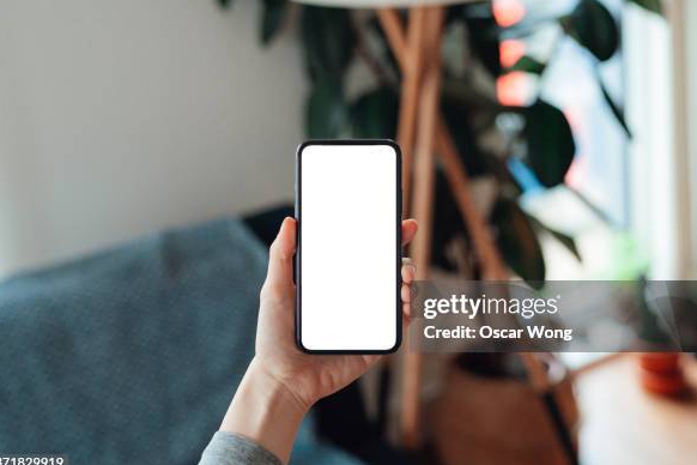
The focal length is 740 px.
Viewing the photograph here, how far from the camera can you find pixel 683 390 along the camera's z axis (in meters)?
1.39

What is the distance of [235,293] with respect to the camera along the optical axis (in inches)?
37.2

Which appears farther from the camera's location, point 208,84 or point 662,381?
point 662,381

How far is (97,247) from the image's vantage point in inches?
42.9

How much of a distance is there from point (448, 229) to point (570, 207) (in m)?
0.83

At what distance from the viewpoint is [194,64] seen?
1118 millimetres

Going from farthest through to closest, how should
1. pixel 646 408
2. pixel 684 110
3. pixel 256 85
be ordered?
pixel 684 110
pixel 646 408
pixel 256 85

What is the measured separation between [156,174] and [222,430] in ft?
2.43

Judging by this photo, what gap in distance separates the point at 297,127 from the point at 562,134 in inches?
19.7

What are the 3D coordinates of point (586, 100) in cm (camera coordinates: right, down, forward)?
(64, -36, 200)

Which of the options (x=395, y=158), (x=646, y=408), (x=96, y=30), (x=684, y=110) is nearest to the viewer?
(x=395, y=158)

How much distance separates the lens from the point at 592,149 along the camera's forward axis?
212cm

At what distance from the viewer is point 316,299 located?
460 mm

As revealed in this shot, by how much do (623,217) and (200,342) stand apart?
1606 mm

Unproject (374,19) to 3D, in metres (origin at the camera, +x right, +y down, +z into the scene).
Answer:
(0.04, -0.37, 1.28)

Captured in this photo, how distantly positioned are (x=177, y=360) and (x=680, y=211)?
5.22 feet

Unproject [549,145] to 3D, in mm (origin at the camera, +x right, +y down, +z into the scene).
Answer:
(258, -112, 950)

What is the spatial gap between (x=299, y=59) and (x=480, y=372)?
66 centimetres

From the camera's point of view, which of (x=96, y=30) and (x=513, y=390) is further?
(x=513, y=390)

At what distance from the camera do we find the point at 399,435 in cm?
146

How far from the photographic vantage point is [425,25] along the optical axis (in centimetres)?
108

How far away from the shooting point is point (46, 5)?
0.97 m

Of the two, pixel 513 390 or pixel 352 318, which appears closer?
pixel 352 318
